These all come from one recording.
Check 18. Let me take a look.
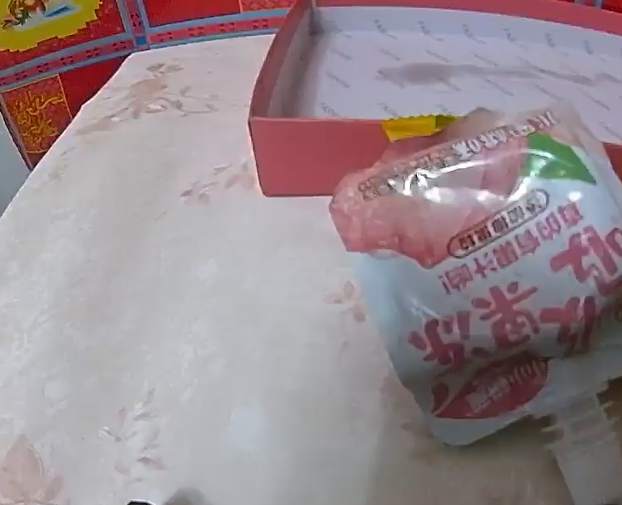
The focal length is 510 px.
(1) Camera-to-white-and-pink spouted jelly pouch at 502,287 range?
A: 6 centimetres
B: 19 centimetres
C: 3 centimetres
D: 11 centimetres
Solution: D
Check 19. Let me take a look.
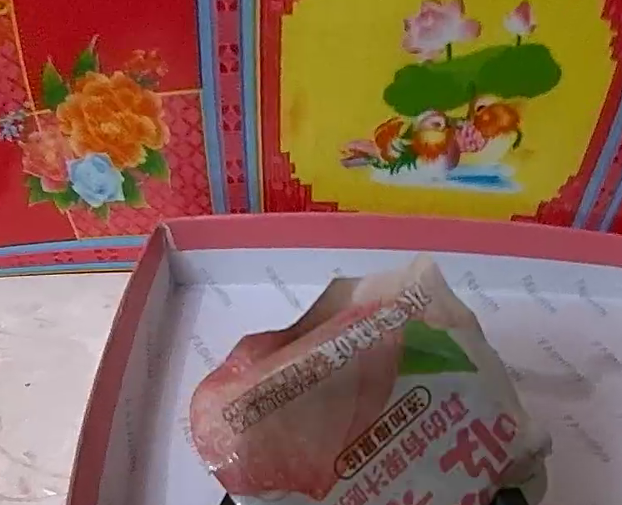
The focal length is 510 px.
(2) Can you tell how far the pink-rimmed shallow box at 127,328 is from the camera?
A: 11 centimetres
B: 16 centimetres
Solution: B
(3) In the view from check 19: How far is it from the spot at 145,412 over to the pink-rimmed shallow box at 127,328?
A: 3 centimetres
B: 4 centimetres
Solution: A
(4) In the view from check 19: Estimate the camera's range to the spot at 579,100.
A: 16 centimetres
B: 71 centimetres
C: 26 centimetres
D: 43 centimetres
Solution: A
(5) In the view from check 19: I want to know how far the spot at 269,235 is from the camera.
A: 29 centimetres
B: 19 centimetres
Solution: B
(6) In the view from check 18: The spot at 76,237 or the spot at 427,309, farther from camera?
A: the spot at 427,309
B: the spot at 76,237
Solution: B
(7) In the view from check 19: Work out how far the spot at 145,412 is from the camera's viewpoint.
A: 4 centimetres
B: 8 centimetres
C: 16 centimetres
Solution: C
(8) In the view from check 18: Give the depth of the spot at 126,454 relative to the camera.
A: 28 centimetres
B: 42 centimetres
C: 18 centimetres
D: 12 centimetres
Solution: D
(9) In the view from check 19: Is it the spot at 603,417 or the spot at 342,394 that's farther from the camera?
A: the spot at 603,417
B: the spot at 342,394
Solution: A
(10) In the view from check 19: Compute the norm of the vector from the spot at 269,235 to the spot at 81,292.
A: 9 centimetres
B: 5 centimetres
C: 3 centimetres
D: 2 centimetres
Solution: A
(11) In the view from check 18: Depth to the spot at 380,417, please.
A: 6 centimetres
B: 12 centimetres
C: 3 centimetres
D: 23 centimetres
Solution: B
